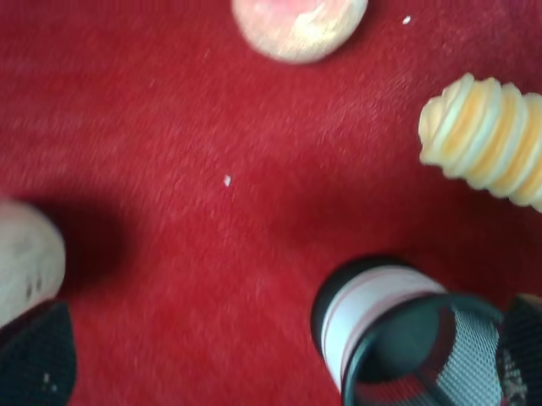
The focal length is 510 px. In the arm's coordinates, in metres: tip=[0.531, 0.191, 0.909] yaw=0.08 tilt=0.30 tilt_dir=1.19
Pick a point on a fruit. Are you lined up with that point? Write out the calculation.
Fruit: pixel (301, 25)
Spot straight below the gripper: (237, 215)
Offset right in the picture: about 0.029 m
Offset up in the picture: about 0.099 m
Picture right, in the arm's axes = (cos(yaw), sin(yaw)) = (cos(0.08), sin(0.08)) = (0.997, 0.080)
Picture up, in the arm's axes = (-sin(yaw), cos(yaw)) = (-0.080, 0.997)
Move = offset right * picture right + offset up * picture up = 0.029 * (0.997, 0.080) + 0.099 * (-0.080, 0.997) = (0.021, 0.101) m
Target = tip + move = (0.531, 0.191) + (0.021, 0.101) = (0.552, 0.292) m
Length of the move = sqrt(0.021^2 + 0.101^2) = 0.103 m
Lined up (within 0.02 m)? 0.103 >= 0.02, so no
